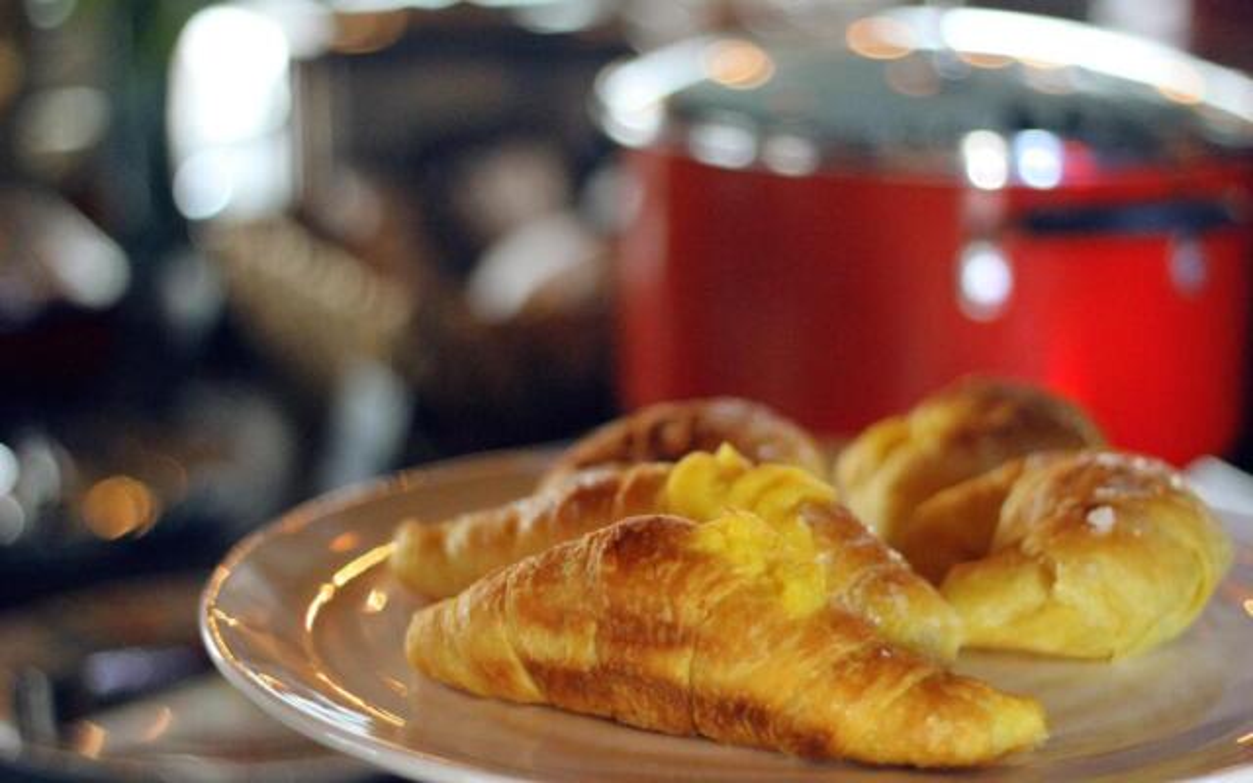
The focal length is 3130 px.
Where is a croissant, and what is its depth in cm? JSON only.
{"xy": [711, 648], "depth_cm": 61.8}
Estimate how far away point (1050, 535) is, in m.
0.688
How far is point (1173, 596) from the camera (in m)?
0.681
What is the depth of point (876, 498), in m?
0.746
